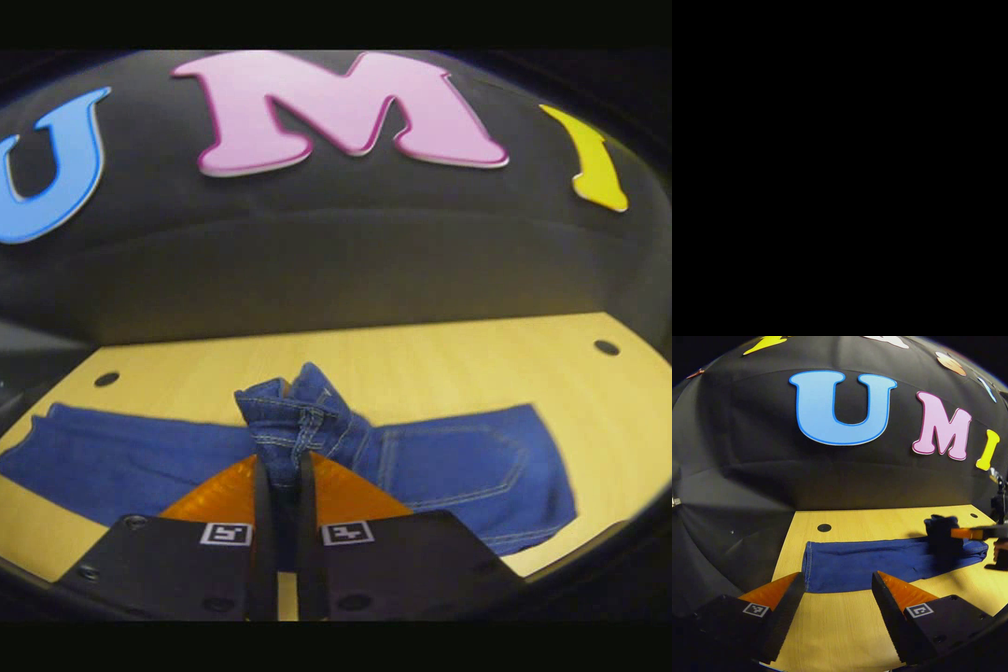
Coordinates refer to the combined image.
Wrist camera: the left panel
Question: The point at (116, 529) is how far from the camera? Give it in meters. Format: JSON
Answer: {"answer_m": 0.048}

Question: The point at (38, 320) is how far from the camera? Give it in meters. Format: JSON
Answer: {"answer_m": 0.471}

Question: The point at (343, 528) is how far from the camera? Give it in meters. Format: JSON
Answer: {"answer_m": 0.068}

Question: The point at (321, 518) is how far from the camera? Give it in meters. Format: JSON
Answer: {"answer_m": 0.077}

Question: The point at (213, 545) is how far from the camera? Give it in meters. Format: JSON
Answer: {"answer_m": 0.054}

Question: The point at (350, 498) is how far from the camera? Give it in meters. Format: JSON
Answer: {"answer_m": 0.093}

